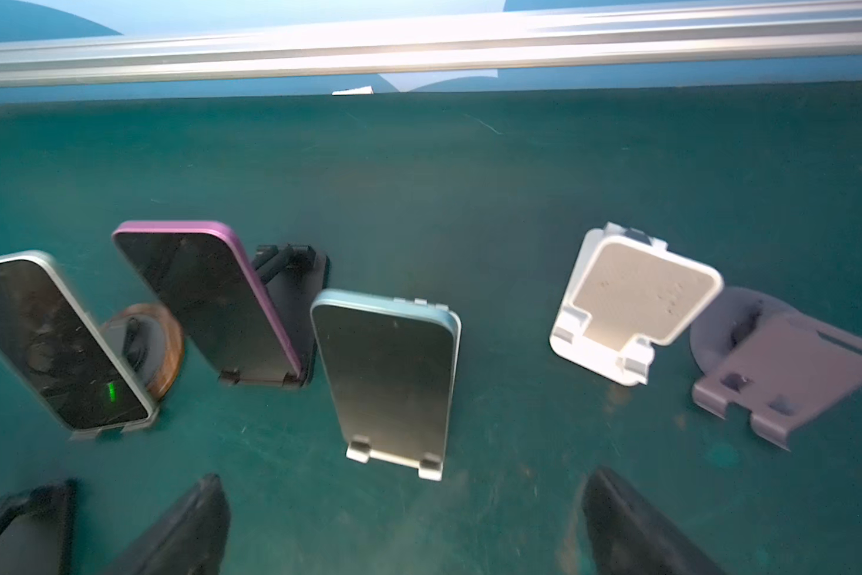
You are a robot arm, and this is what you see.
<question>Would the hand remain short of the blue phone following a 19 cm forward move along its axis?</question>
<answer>no</answer>
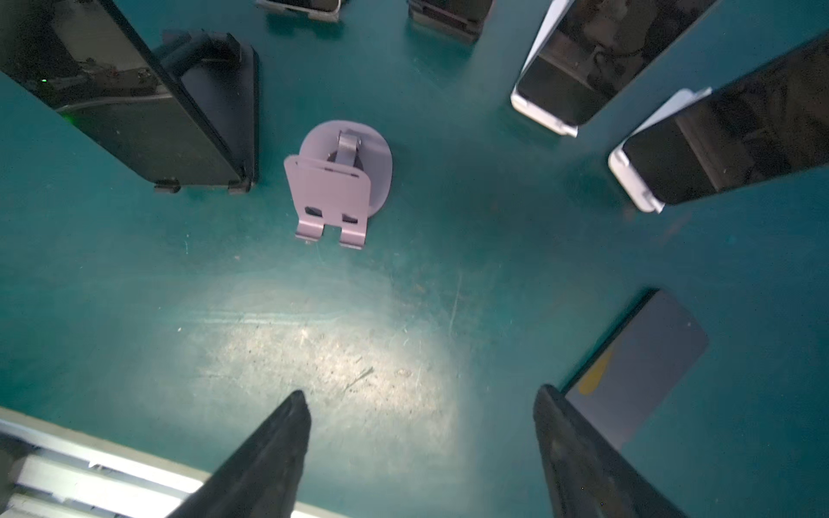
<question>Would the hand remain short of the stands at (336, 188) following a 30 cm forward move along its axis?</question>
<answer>no</answer>
